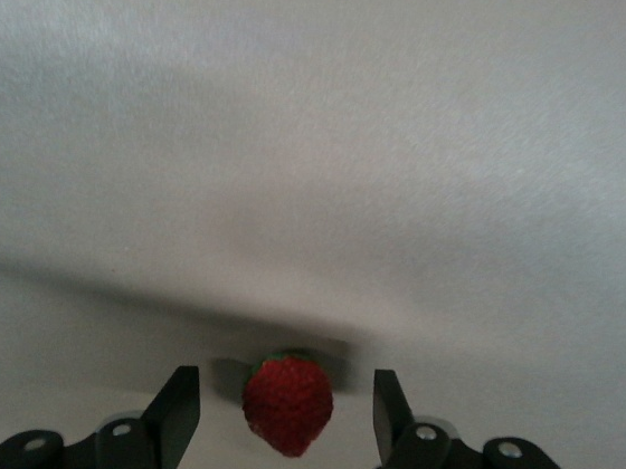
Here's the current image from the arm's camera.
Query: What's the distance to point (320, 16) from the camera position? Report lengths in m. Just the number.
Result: 0.136
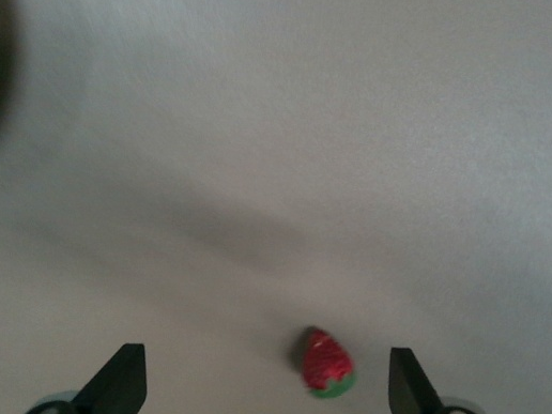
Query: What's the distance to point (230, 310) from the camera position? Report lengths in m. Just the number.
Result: 0.247
